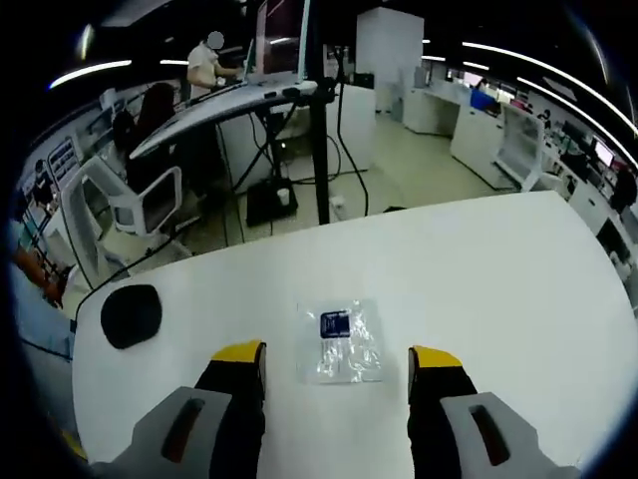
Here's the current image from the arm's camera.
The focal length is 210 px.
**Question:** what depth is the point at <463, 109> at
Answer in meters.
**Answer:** 1.60

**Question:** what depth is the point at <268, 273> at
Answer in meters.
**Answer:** 0.18

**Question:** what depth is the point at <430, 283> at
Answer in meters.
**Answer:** 0.17

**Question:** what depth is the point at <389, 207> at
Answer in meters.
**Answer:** 1.41

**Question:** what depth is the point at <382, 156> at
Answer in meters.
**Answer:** 1.99

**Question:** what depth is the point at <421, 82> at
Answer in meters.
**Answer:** 2.17

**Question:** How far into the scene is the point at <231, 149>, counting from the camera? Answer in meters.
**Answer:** 1.23

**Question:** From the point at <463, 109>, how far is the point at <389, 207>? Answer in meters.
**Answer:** 1.64

